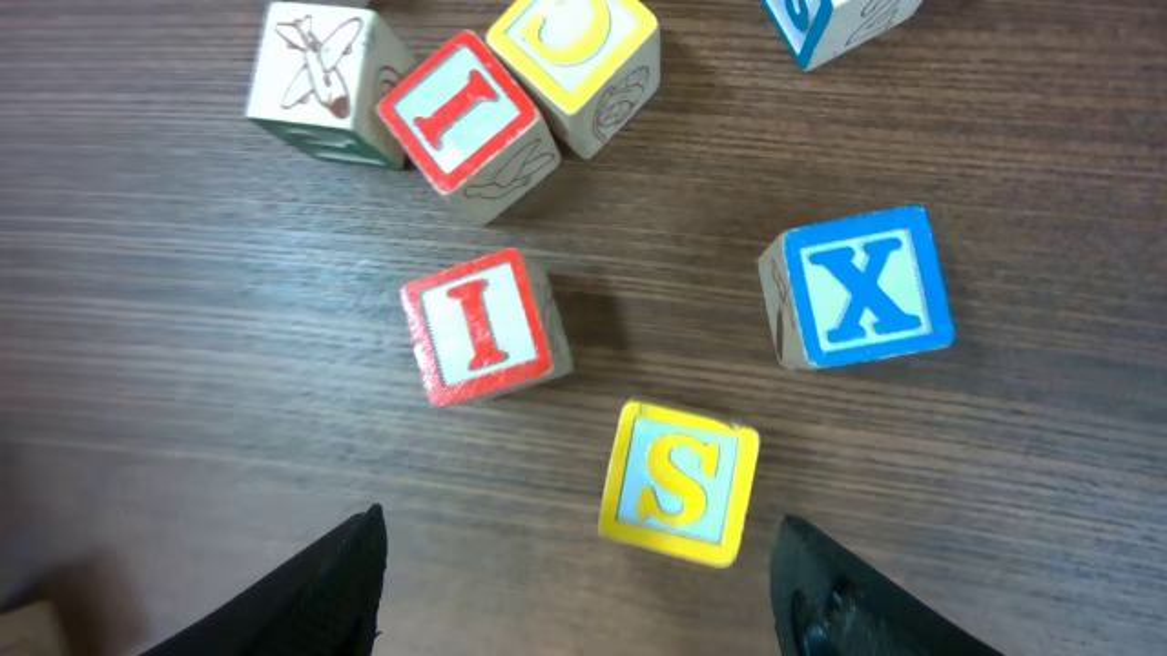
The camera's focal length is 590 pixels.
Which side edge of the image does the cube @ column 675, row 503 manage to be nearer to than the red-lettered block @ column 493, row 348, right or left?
right

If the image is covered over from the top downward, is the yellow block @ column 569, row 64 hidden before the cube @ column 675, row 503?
yes

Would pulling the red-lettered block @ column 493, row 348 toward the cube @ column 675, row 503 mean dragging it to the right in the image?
yes

